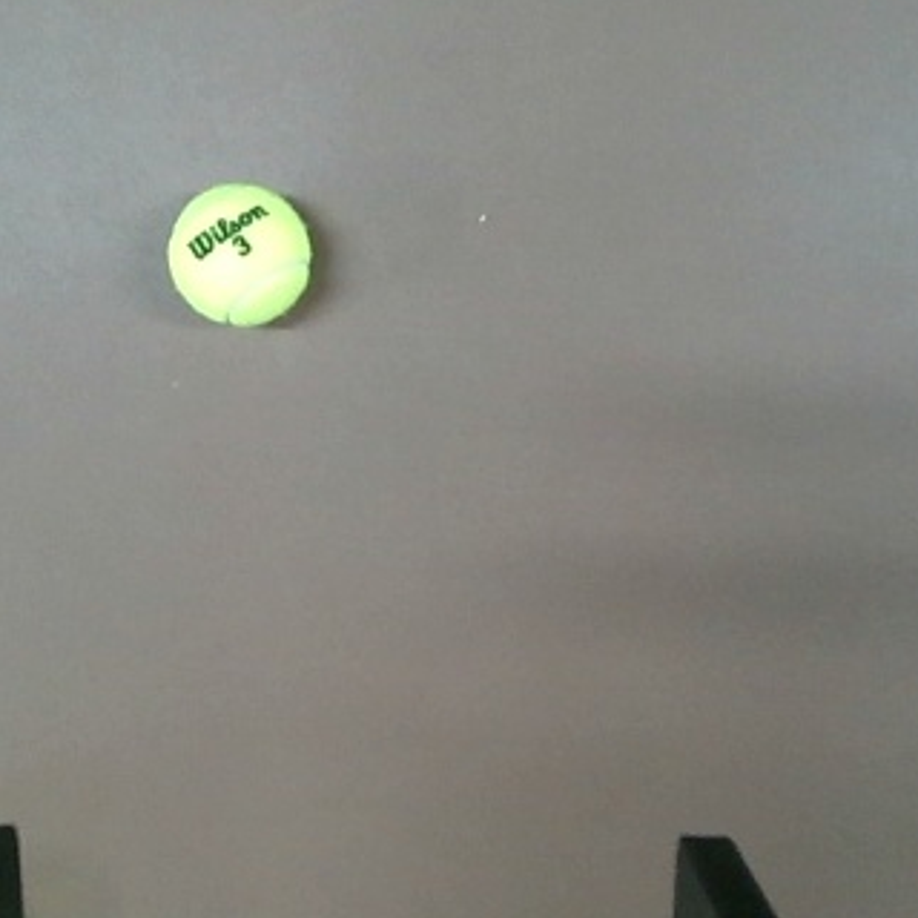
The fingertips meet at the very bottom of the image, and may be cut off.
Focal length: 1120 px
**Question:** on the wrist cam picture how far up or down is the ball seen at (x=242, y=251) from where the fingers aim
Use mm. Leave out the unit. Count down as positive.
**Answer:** -137

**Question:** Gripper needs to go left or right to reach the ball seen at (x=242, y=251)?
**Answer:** left

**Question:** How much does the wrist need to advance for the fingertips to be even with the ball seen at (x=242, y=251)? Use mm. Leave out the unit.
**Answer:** 374

